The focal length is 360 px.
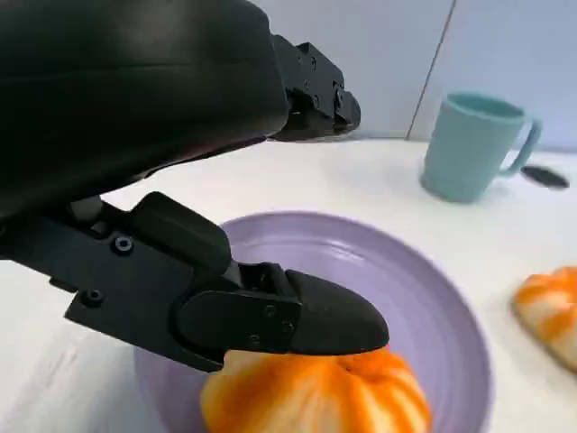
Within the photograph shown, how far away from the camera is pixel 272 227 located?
0.274m

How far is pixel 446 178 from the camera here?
1.170ft

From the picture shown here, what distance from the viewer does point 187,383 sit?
0.183m

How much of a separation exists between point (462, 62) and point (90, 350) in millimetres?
464

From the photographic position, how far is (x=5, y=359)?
0.635 ft

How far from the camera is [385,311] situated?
0.775ft

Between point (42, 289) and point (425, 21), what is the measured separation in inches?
17.18

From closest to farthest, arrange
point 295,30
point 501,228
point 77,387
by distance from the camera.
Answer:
point 77,387 → point 501,228 → point 295,30

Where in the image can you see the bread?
(315,397)

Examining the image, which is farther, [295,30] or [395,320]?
[295,30]

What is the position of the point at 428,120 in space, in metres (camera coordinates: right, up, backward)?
(0.179, 0.129, -0.468)

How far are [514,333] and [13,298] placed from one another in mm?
332

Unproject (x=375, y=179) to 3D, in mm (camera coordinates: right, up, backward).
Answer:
(89, 42, -387)

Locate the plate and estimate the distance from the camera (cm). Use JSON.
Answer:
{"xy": [433, 289], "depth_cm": 24.1}

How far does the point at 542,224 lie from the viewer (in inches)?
13.74

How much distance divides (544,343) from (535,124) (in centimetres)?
20.4

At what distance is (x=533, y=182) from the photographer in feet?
1.371

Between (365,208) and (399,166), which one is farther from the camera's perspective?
(399,166)

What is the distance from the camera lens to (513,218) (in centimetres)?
35.1
